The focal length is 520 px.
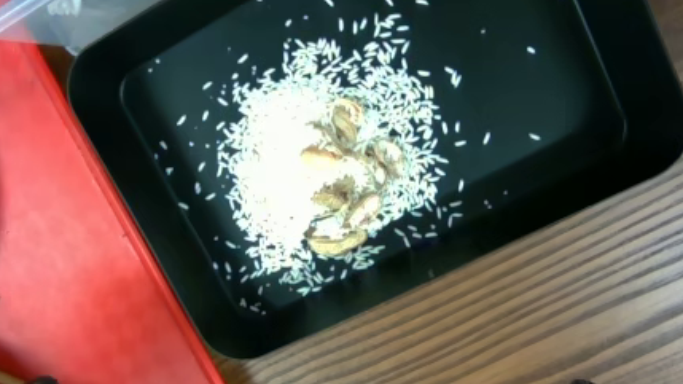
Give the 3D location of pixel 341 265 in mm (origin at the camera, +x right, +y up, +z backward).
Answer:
(-1, -44, -306)

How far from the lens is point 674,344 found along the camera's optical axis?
1.008ft

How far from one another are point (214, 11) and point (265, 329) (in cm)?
18.4

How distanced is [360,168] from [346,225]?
0.034 m

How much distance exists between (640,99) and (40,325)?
375mm

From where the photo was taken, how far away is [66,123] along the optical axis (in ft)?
0.977

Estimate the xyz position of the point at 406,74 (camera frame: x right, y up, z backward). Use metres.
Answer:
(0.035, 0.064, -0.288)

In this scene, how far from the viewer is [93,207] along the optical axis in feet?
1.008

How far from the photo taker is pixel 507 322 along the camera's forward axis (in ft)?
1.015

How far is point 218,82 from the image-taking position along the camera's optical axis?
0.292m

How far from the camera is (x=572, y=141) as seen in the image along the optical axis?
0.291 meters

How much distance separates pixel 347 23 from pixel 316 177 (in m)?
0.086

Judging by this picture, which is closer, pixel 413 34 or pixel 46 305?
pixel 413 34

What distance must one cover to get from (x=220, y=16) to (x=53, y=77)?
0.106 meters

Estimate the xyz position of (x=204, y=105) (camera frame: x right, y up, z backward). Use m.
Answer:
(-0.079, 0.049, -0.295)

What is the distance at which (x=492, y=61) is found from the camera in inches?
11.24

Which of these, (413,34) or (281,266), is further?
(281,266)

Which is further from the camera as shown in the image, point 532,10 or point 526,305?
point 526,305

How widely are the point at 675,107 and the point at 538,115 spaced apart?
0.062 metres

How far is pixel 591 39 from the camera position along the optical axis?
0.281 m

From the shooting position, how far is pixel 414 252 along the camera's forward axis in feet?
0.990
